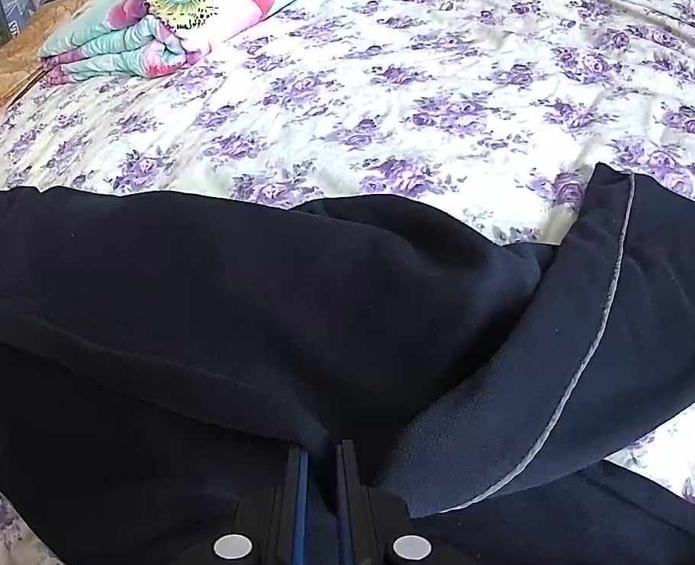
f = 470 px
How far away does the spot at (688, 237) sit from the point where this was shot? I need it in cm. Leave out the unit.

21.8

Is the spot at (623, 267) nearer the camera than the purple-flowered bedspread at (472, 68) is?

Yes.

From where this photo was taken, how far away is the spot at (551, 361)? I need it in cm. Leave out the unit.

17.4

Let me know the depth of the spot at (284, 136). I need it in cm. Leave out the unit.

36.9

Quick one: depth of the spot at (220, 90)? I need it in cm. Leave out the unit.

45.3

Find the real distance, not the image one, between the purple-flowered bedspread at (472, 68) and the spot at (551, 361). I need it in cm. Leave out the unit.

31.7

